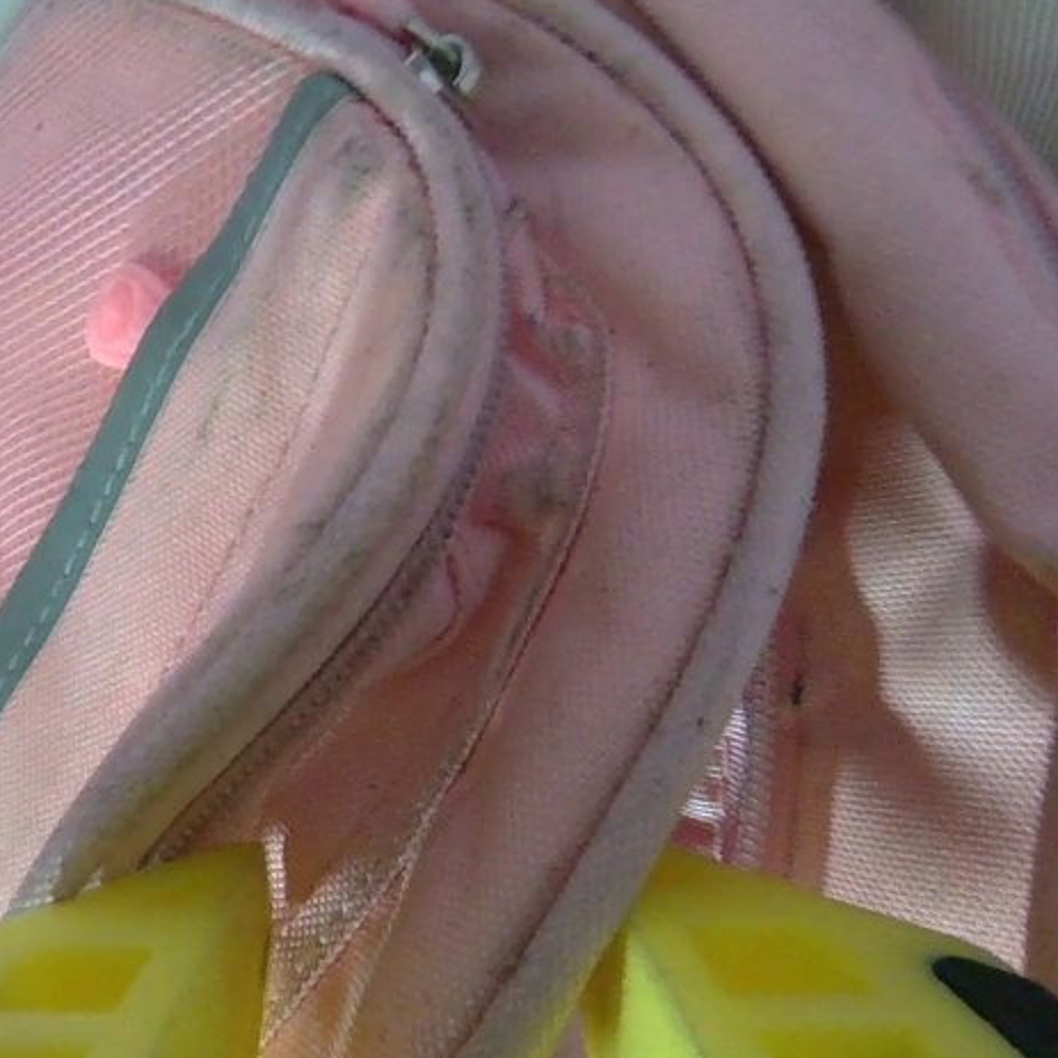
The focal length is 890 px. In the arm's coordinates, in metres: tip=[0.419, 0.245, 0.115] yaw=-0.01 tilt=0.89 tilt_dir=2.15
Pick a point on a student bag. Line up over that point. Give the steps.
Student bag: pixel (417, 663)
Where the gripper would land: (416, 875)
Offset right in the picture ≈ 0.004 m
Offset up in the picture ≈ 0.021 m
Picture right, in the arm's axes = (cos(yaw), sin(yaw)) = (cos(-0.01), sin(-0.01)) = (1.000, -0.010)
Picture up, in the arm's axes = (-sin(yaw), cos(yaw)) = (0.010, 1.000)
Move = offset right × picture right + offset up × picture up = 0.004 × (1.000, -0.010) + 0.021 × (0.010, 1.000) = (0.004, 0.021) m
Goal = tip + move = (0.419, 0.245) + (0.004, 0.021) = (0.423, 0.266) m
Distance to move = √(0.004² + 0.021²) = 0.021 m
Lined up already (within 0.02 m)? 0.021 ≥ 0.02, so no
